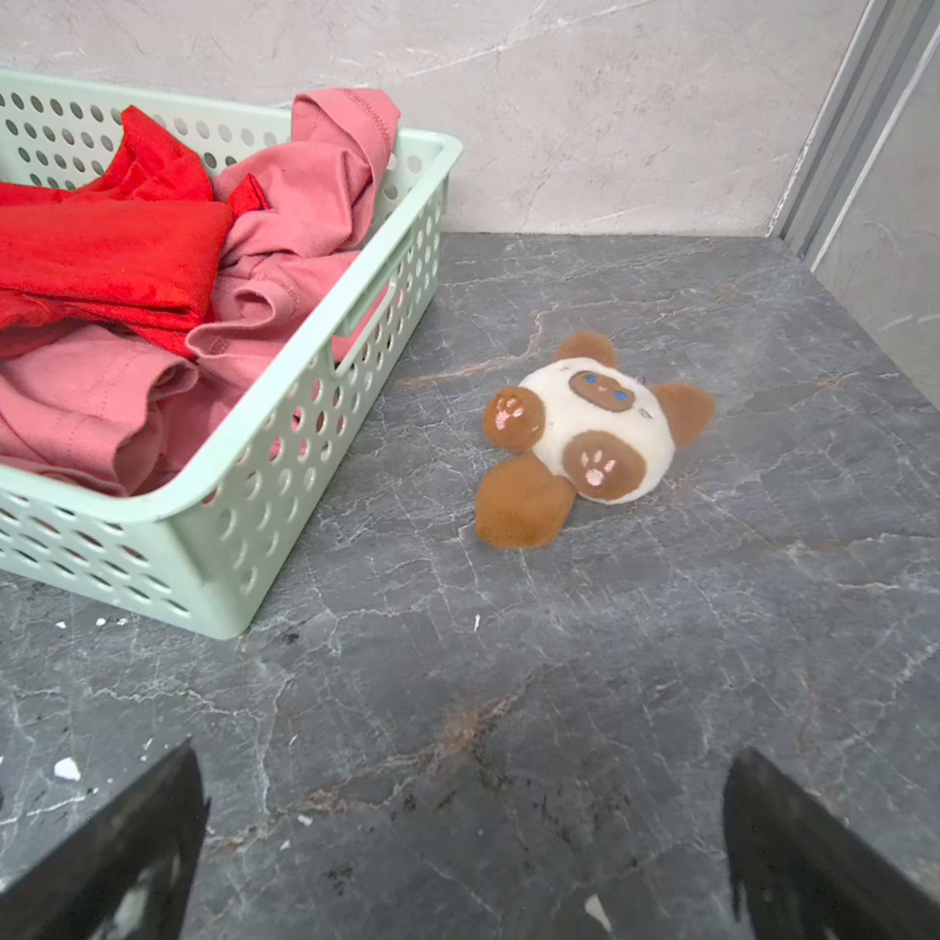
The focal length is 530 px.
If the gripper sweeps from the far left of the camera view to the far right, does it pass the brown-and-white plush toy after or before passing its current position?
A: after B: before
A
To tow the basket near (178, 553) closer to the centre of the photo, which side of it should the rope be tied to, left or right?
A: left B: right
B
